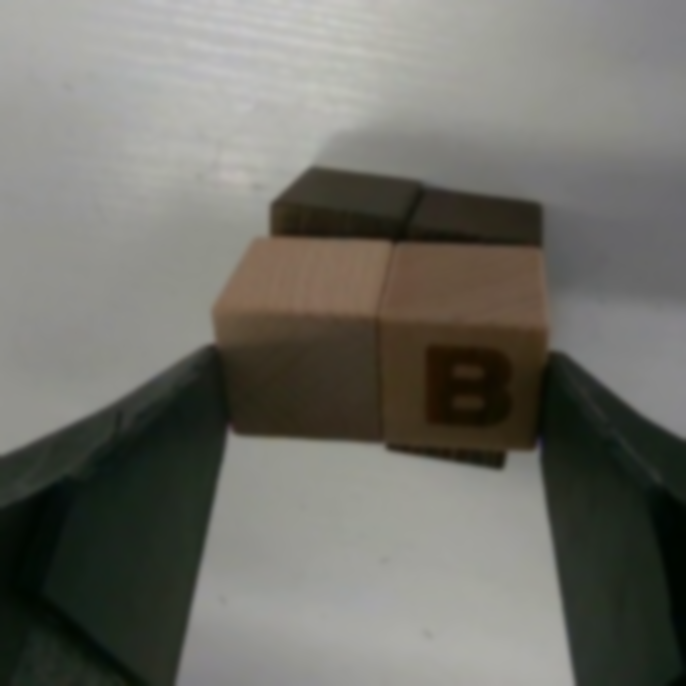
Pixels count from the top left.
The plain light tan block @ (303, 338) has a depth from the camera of 14 centimeters.
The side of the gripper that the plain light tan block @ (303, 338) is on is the left.
